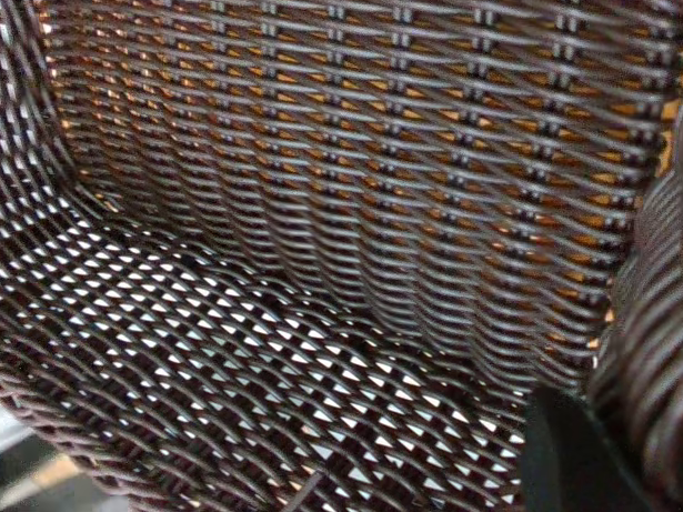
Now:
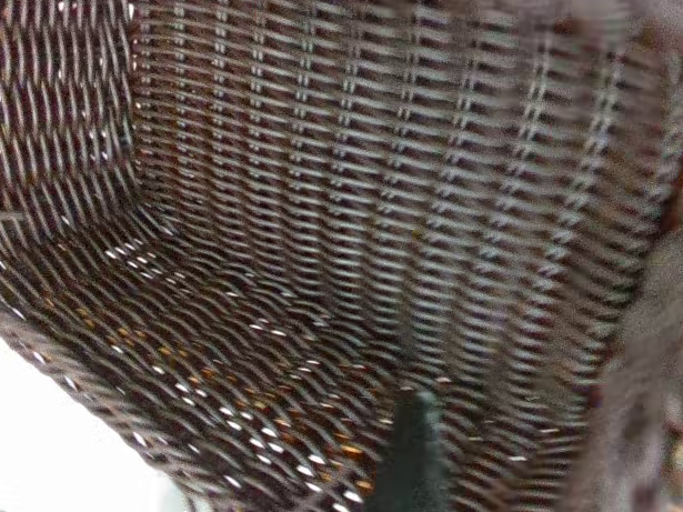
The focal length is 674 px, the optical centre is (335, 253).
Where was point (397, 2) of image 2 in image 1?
out of view
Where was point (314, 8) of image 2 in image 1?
out of view
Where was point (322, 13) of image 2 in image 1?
out of view
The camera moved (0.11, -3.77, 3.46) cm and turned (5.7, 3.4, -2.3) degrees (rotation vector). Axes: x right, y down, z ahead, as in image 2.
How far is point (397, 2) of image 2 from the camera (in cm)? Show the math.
Match in image 1: out of view, so can't triangulate
Estimated depth ≈ 28.8 cm
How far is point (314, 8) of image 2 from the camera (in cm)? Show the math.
Match in image 1: out of view, so can't triangulate
Estimated depth ≈ 31.1 cm
